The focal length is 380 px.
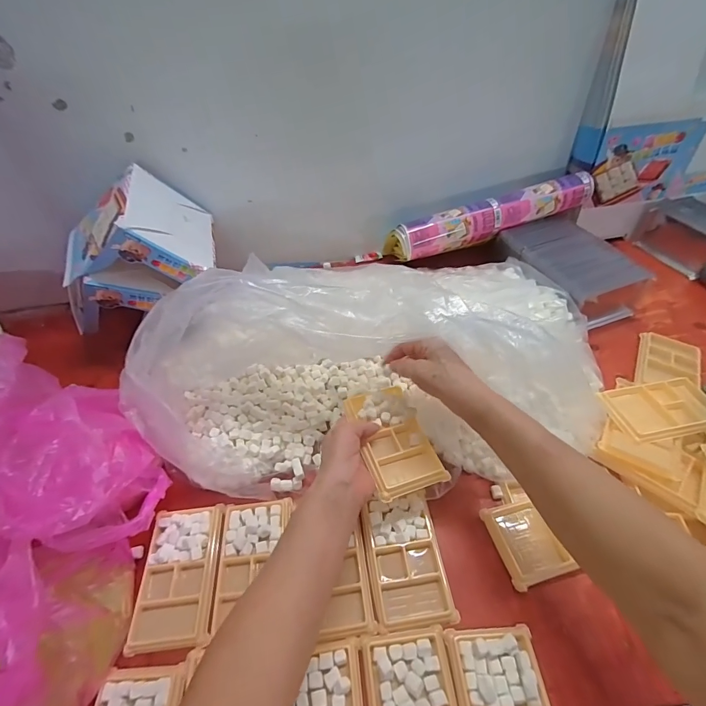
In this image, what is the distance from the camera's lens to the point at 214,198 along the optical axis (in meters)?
0.687

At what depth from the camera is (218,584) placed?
41.2cm

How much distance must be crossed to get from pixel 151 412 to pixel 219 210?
0.412 metres

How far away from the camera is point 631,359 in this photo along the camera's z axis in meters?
0.589

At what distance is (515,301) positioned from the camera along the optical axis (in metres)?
0.564

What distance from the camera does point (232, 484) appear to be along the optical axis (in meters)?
0.485

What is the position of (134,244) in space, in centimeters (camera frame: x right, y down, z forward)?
(-30.0, -14.9, 52.6)

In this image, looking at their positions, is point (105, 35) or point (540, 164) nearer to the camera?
point (105, 35)

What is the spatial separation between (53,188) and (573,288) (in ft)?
2.813

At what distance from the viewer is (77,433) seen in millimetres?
363

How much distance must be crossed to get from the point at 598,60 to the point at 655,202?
279 mm

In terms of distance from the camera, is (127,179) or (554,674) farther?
(127,179)

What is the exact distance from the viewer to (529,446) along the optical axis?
328mm

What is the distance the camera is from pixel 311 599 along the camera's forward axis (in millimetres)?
304

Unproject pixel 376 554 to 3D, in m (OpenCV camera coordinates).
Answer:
(0.026, 0.222, 0.422)

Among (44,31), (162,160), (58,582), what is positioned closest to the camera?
(58,582)

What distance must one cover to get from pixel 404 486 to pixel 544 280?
0.426m

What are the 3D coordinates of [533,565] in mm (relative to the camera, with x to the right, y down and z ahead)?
(190, 223, 403)

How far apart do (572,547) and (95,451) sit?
1.435 ft

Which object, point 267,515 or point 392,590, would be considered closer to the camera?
point 392,590

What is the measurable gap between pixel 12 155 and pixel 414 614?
2.775ft

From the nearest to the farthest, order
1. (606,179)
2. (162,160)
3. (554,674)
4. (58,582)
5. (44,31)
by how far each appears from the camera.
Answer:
(554,674)
(58,582)
(44,31)
(162,160)
(606,179)

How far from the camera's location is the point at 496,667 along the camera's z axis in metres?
0.347
